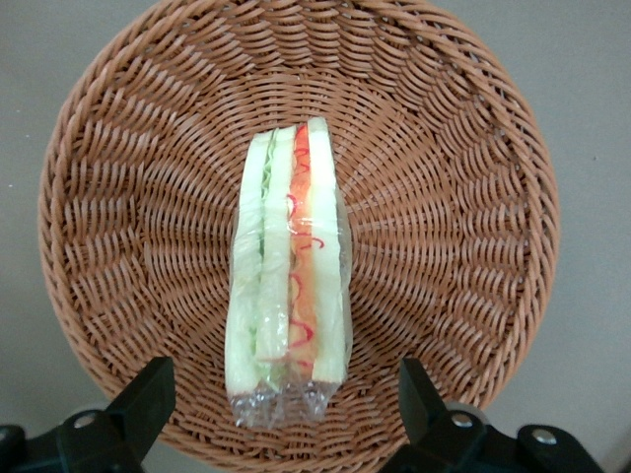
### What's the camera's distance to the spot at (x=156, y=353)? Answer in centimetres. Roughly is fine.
26

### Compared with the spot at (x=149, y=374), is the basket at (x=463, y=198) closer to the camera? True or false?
false

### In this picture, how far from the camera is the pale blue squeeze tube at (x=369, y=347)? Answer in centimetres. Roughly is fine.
can't see any pale blue squeeze tube

